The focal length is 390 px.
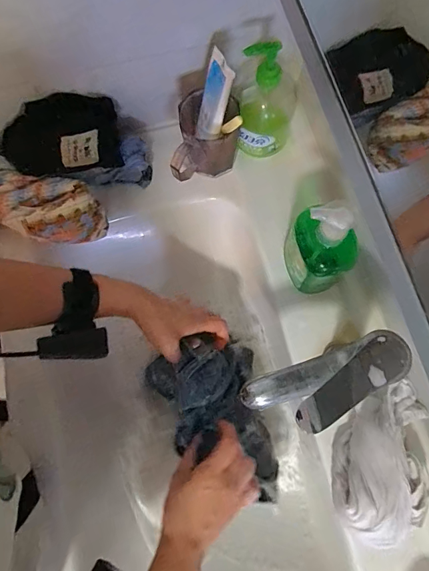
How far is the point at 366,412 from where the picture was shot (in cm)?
45.6

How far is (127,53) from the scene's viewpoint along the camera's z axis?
0.44m

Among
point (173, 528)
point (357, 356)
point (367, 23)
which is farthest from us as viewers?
point (367, 23)

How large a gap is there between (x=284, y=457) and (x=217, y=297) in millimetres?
251

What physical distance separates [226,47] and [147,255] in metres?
0.31

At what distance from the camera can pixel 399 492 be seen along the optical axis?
0.40 meters

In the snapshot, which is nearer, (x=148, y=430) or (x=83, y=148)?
(x=83, y=148)

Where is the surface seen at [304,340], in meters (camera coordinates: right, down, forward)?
(0.121, 0.071, 0.518)

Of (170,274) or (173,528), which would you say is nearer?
(173,528)

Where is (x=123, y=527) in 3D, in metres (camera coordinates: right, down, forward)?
(-0.117, 0.312, 0.524)

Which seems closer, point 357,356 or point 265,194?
point 357,356

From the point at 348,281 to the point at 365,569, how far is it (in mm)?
321

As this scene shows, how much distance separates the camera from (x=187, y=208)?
22.50 inches

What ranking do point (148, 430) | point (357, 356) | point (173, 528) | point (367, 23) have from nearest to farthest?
point (357, 356) → point (173, 528) → point (367, 23) → point (148, 430)

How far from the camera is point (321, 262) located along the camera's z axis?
0.42 m

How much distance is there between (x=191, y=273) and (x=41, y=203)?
24.0 centimetres

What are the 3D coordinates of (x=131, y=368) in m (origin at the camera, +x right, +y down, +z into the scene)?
(-0.125, 0.123, 0.599)

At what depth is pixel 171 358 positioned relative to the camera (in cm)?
46.2

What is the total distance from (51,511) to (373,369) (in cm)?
37.0

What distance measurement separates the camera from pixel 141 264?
0.62 m

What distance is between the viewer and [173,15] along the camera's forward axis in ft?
1.35

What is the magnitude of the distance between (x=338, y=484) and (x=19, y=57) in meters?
0.58

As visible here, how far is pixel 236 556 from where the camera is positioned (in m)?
0.53
